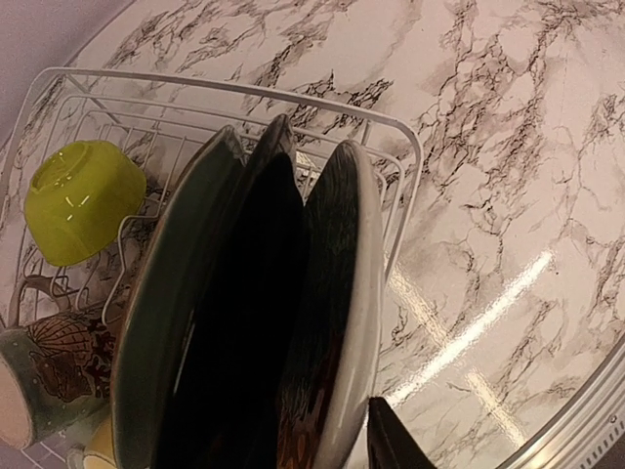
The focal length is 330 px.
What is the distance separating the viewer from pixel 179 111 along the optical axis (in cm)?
29.2

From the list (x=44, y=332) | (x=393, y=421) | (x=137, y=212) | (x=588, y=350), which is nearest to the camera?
(x=393, y=421)

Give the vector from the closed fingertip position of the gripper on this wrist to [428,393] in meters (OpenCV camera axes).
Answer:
(0.099, 0.086, 0.177)

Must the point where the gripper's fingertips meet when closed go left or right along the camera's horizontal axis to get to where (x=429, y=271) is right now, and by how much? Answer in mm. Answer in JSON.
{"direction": "right", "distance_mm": 94}

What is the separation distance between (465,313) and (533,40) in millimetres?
318

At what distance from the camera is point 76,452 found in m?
0.200

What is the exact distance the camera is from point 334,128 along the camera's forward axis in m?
0.283

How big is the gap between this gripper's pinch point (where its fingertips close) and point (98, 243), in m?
0.196

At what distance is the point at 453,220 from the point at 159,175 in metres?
0.277

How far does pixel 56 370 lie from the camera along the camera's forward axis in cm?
15.3

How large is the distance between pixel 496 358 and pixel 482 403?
0.047m

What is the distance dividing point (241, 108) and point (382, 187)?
0.150 metres

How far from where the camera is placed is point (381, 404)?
85 mm

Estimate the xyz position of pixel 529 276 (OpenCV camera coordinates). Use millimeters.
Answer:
(200, 33, 269)

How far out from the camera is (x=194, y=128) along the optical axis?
29.0 centimetres

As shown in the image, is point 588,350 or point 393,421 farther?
point 588,350

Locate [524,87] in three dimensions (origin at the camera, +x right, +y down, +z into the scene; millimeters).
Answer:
(217, -162, 275)

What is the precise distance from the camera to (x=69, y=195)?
0.183 metres

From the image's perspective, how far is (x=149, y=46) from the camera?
298mm

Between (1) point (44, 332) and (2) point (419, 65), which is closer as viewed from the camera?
(1) point (44, 332)

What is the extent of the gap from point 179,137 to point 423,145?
230 millimetres

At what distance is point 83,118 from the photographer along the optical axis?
0.299 m

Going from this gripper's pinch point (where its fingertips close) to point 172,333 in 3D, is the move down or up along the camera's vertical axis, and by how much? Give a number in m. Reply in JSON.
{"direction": "up", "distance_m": 0.027}

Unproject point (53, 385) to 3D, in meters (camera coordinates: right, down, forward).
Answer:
(-0.166, 0.090, 0.146)

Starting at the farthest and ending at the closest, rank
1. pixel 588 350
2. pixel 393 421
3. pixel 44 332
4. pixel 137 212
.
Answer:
pixel 588 350, pixel 137 212, pixel 44 332, pixel 393 421

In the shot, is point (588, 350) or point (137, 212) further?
point (588, 350)

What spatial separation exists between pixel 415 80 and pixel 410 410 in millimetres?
310
